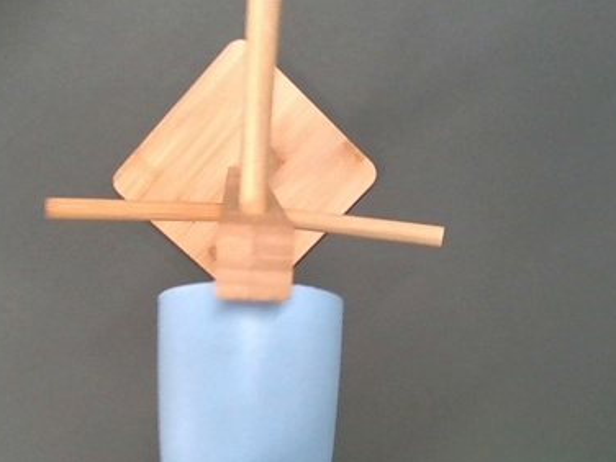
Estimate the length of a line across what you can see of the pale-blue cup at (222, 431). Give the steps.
True size: about 6.7 cm
Edge pixels: (159, 431), (333, 431)
Size in pixels = 333 - 159 = 174 px
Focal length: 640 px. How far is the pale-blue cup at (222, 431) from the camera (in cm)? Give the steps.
Distance = focal length * true size / size in pixels = 640 * 6.7 / 174 = 24.6 cm
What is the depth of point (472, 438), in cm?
59.5
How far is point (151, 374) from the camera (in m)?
0.572
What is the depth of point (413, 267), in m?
0.554
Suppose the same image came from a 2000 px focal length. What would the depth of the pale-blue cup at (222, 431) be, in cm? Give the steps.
Distance = focal length * true size / size in pixels = 2000 * 6.7 / 174 = 77.0 cm
